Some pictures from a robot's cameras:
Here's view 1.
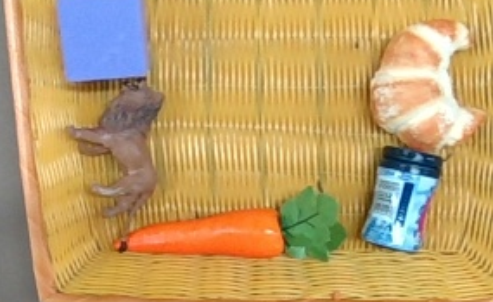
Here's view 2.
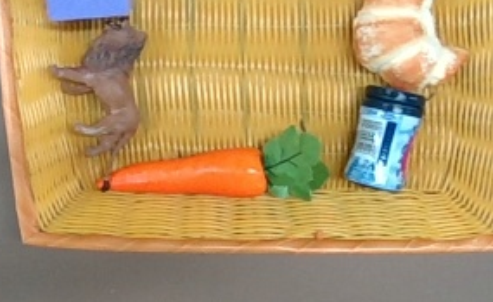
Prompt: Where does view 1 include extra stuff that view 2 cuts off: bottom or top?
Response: top

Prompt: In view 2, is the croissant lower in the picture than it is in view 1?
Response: no

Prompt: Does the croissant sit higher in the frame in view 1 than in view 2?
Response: no

